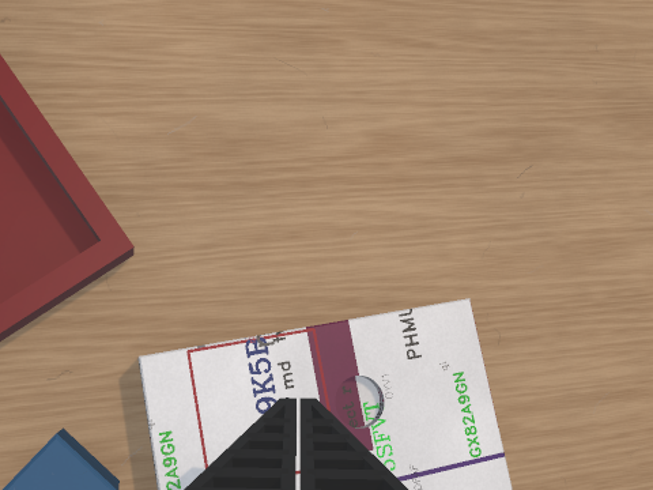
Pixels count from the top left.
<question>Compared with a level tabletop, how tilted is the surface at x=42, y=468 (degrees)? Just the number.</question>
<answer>0</answer>
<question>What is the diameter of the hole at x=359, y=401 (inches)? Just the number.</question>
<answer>0.6</answer>
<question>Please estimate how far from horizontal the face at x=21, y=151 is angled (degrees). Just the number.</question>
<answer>0</answer>
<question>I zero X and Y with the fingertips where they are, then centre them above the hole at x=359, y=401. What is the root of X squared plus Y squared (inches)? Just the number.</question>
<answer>1.1</answer>
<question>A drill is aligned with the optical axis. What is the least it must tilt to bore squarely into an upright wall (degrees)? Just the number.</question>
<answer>71</answer>
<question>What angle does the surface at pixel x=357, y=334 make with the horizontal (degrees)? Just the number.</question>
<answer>0</answer>
